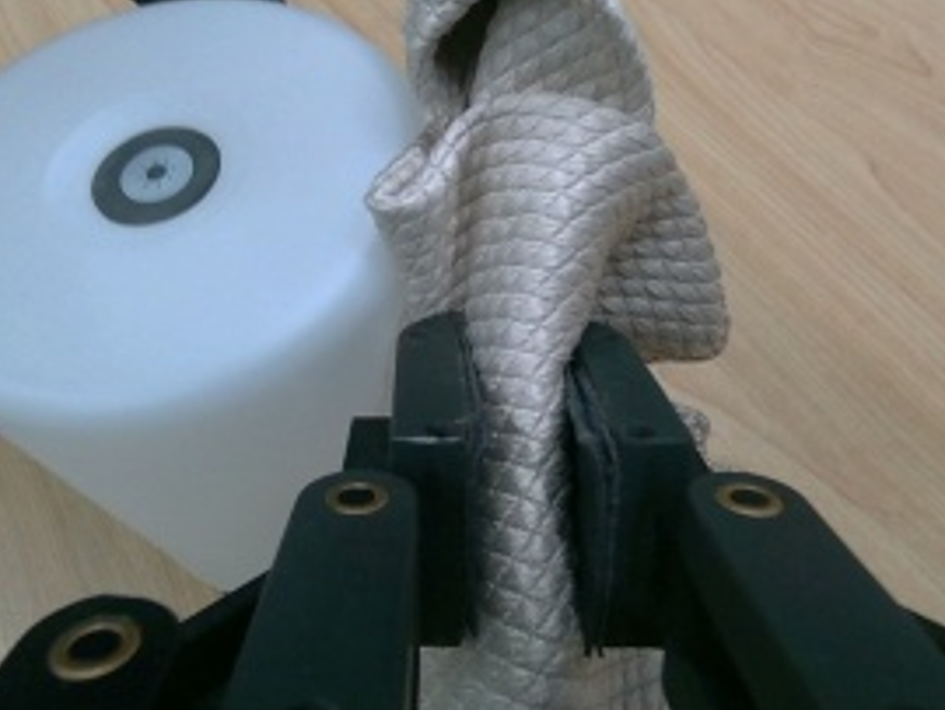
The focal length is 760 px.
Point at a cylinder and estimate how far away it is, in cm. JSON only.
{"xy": [134, 313], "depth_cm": 10.0}
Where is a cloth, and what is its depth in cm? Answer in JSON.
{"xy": [558, 208], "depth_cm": 9.1}
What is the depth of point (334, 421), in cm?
9.3
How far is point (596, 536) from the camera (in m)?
0.08
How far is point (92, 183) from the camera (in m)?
0.11
